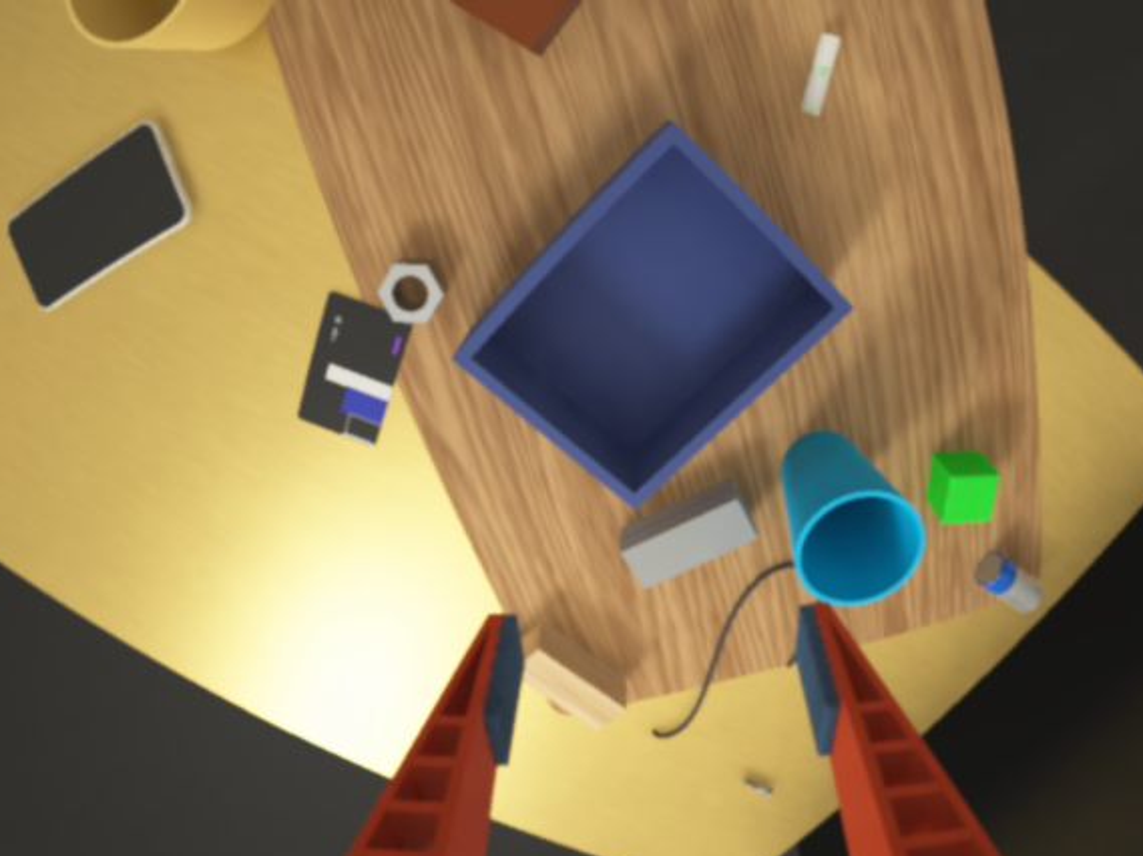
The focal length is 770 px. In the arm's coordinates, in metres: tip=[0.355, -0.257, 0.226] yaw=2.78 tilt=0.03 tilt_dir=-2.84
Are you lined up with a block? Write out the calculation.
Block: pixel (688, 533)
Spot straight below the gripper: (634, 274)
Gap right in the picture ≈ 0.026 m
Gap up in the picture ≈ -0.151 m
Picture right, in the arm's axes = (cos(yaw), sin(yaw)) = (cos(2.78), sin(2.78)) = (-0.935, 0.354)
Picture up, in the arm's axes = (-sin(yaw), cos(yaw)) = (-0.354, -0.935)
Move = gap right × picture right + gap up × picture up = 0.026 × (-0.935, 0.354) + (-0.151) × (-0.354, -0.935) = (0.029, 0.150) m
Goal = tip + move = (0.355, -0.257) + (0.029, 0.150) = (0.384, -0.107) m
Length of the move = √(0.029² + 0.150²) = 0.153 m
Lined up (within 0.02 m)? 0.153 ≥ 0.02, so no
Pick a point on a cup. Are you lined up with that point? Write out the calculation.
Cup: pixel (850, 533)
Spot straight below the gripper: (634, 274)
Gap right in the picture ≈ 0.121 m
Gap up in the picture ≈ -0.147 m
Picture right, in the arm's axes = (cos(yaw), sin(yaw)) = (cos(2.78), sin(2.78)) = (-0.935, 0.354)
Picture up, in the arm's axes = (-sin(yaw), cos(yaw)) = (-0.354, -0.935)
Move = gap right × picture right + gap up × picture up = 0.121 × (-0.935, 0.354) + (-0.147) × (-0.354, -0.935) = (-0.061, 0.180) m
Goal = tip + move = (0.355, -0.257) + (-0.061, 0.180) = (0.294, -0.077) m
Length of the move = √((-0.061)² + 0.180²) = 0.190 m
Lined up (within 0.02 m)? 0.190 ≥ 0.02, so no
